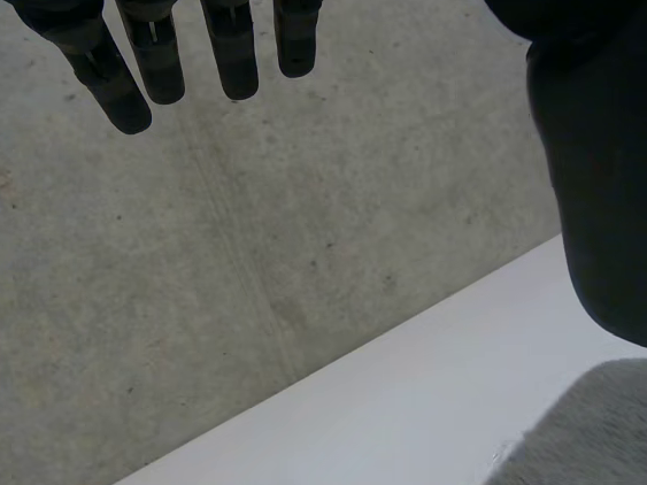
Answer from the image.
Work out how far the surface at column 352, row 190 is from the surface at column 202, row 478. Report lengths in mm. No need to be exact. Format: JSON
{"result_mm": 463}
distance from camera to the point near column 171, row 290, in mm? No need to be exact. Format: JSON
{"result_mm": 614}
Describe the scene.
A mottled grey, concrete-like surface fills most of the view, with a smooth white surface cutting diagonally across the lower right. Black robotic fingers reach in from the top, and a larger black part is at the right. A fuzzy grey item sits in the bottom right corner.
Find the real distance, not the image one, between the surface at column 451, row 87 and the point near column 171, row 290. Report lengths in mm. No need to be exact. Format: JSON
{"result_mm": 607}
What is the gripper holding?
The gripper doesn't appear to be holding anything.
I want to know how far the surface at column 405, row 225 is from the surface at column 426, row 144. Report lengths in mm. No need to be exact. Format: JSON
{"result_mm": 156}
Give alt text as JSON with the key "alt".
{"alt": "Black robotic fingers above a grey concrete-like surface, with a white surface and a fuzzy grey item at the lower right"}
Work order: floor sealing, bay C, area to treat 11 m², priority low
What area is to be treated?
11 m²
